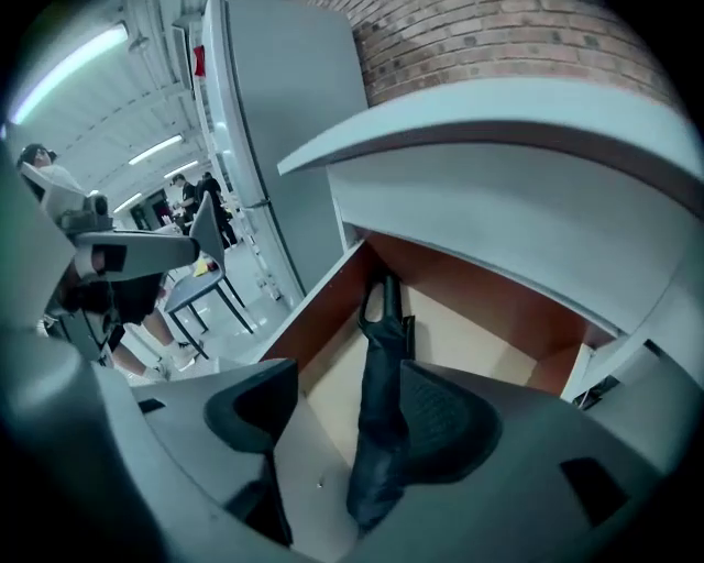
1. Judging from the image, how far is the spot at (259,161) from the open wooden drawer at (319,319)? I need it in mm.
Approx. 479 millimetres
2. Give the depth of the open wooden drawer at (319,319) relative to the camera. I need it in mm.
Approx. 265 millimetres
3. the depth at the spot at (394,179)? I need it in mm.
Approx. 126 millimetres
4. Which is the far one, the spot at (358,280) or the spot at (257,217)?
The spot at (257,217)
